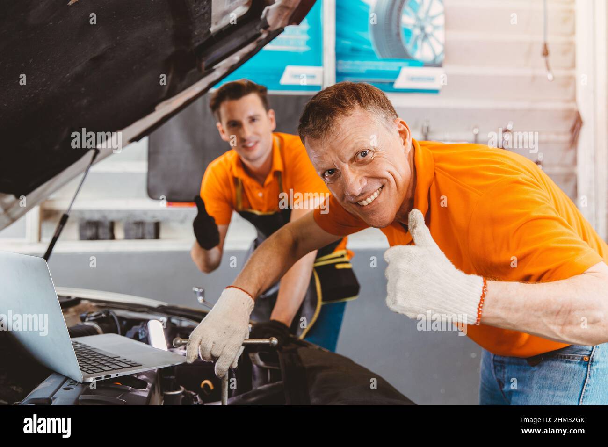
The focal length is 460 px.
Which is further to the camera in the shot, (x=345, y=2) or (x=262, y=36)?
(x=345, y=2)

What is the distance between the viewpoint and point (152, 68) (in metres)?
1.23

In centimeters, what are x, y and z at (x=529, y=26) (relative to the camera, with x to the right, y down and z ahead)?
(106, -93, 216)

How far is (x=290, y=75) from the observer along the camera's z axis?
2.08 meters

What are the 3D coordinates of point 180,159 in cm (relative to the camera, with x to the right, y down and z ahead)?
(-55, -28, 205)

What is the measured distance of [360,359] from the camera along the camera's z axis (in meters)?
2.17

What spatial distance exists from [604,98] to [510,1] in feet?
2.07

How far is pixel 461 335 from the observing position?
7.25 feet

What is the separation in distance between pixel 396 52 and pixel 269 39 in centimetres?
88

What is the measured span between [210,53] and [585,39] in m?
1.83

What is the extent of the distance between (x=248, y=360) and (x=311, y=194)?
31.1 inches

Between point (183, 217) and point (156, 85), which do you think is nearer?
point (156, 85)

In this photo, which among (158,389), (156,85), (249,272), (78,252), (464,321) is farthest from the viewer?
(78,252)

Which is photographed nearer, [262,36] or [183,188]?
[262,36]

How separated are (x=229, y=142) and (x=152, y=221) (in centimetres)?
51

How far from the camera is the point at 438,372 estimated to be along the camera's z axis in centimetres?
221

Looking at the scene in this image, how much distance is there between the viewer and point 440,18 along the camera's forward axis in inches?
83.7

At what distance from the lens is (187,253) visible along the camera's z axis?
6.79 feet

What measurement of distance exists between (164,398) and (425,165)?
2.38 feet

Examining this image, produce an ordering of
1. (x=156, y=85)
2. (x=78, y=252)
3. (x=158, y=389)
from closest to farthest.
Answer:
(x=158, y=389) → (x=156, y=85) → (x=78, y=252)

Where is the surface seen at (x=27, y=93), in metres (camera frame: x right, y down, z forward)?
(-0.60, -0.28, 1.00)

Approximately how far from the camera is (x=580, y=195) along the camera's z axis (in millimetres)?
2197

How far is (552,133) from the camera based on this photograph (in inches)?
87.6
